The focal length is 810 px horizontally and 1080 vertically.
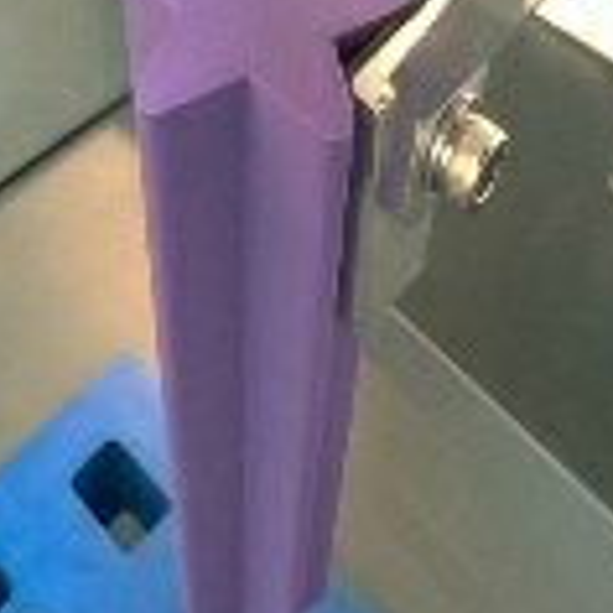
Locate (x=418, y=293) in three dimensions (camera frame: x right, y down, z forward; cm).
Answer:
(6.6, -0.5, 48.9)

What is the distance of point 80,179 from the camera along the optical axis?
549 millimetres

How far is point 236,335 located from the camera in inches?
5.44

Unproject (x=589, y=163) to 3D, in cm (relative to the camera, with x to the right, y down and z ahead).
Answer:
(13.1, -4.9, 38.7)

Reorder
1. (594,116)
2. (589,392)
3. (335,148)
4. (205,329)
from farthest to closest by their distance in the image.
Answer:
(589,392), (594,116), (205,329), (335,148)

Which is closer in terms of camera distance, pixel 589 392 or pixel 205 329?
pixel 205 329

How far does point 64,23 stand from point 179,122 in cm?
49.2

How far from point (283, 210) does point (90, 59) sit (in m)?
0.497

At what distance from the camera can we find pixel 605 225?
1.286ft

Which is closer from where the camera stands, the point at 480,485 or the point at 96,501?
the point at 96,501

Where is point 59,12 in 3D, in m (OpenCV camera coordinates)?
(-0.170, -0.151, 0.558)

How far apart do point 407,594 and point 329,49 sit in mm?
322

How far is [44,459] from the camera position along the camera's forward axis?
37.4 centimetres

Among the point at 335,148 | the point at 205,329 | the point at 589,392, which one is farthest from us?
the point at 589,392

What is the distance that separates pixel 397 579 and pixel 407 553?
0.013 meters

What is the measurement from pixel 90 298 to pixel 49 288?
2.7 centimetres

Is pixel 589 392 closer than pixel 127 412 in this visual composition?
No

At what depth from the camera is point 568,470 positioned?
0.449 metres

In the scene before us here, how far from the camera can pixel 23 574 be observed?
34.3 cm

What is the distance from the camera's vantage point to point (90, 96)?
58.0 cm

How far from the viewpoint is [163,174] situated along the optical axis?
11.5cm

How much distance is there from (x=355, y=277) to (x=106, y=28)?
1.644 ft

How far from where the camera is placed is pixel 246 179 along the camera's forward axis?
121mm
